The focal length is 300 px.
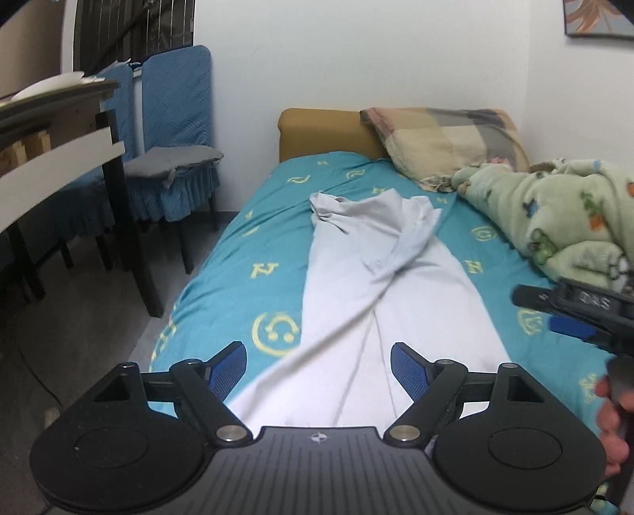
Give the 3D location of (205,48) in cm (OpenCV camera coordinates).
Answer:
(-49.4, -97.9, 92.1)

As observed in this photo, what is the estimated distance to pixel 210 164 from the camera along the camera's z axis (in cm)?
108.3

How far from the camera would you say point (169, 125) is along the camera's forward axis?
107.7 centimetres

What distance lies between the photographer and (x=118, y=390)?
0.074 m

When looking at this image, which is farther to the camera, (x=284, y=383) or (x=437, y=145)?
(x=437, y=145)

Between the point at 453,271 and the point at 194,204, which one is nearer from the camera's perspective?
the point at 453,271

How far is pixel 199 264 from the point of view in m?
1.152

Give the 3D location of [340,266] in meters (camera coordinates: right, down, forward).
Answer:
(0.031, -0.012, 0.444)

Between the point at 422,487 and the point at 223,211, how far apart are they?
1493 millimetres

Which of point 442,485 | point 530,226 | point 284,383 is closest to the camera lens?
point 442,485

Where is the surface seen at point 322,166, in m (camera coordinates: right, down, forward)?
(0.007, -0.347, 0.906)

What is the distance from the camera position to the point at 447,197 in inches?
31.67

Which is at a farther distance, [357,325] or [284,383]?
[357,325]

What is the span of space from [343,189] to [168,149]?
85.8cm

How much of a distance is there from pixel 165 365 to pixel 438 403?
340mm

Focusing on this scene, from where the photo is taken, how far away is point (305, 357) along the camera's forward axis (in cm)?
31.7

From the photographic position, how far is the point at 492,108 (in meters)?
1.004

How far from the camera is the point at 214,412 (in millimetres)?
67

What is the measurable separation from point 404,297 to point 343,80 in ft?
3.402

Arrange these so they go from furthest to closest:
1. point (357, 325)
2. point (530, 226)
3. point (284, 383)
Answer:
1. point (530, 226)
2. point (357, 325)
3. point (284, 383)

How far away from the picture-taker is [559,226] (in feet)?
1.459

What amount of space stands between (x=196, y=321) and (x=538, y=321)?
1.759 ft

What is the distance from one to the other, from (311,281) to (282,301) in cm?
5.3
